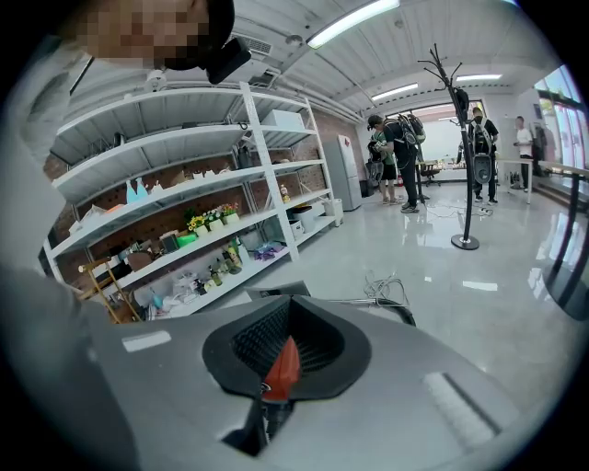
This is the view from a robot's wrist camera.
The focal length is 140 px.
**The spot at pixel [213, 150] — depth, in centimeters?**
~121.8 centimeters

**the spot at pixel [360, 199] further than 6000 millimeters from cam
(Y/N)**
N

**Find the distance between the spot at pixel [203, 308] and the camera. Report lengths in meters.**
~0.997 meters

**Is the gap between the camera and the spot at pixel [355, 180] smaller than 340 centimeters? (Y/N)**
Y

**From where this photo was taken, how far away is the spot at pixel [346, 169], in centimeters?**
~230.5 centimeters

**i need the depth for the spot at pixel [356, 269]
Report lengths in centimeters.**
~104.2 centimeters

